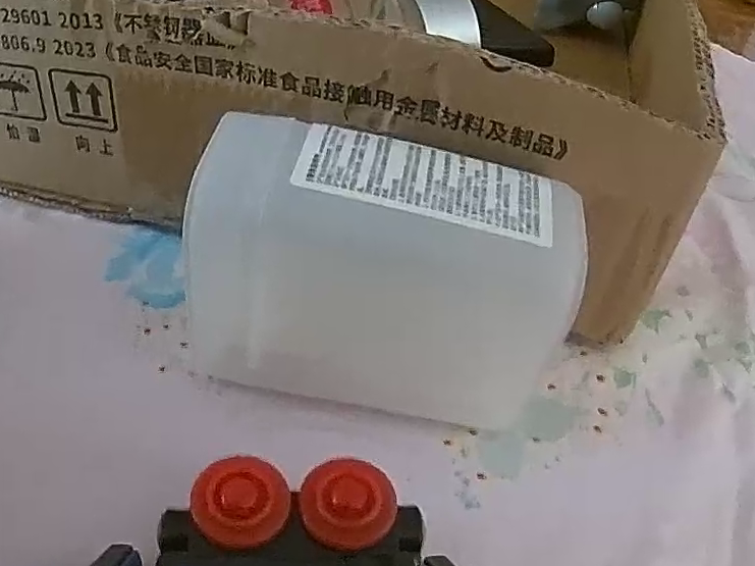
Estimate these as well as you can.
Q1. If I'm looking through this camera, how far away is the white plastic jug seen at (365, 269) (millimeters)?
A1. 152 mm

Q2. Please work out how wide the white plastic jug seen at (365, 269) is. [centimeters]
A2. 8.3 cm

